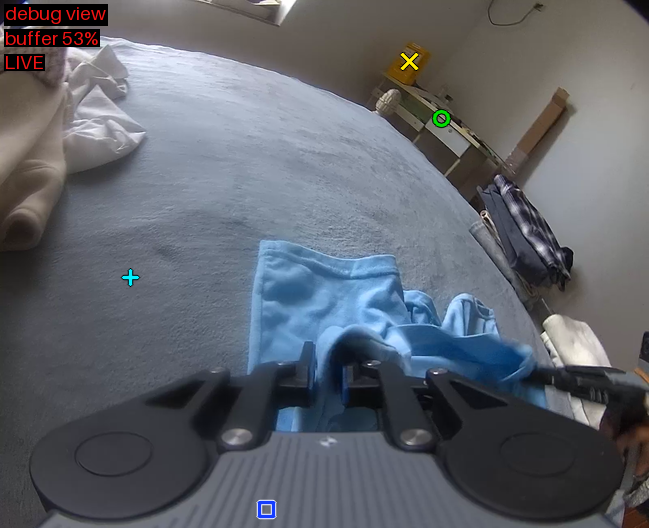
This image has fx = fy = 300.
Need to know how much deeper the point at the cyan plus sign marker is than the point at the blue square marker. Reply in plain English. Looks like 13.5 centimetres.
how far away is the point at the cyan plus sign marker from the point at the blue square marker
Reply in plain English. 18.8 centimetres or so.
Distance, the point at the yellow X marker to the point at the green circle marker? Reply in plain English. Just about 47.9 centimetres.
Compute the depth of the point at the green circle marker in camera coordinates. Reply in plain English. It's about 142.3 centimetres away.
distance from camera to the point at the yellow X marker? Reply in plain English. That's 148.2 centimetres.
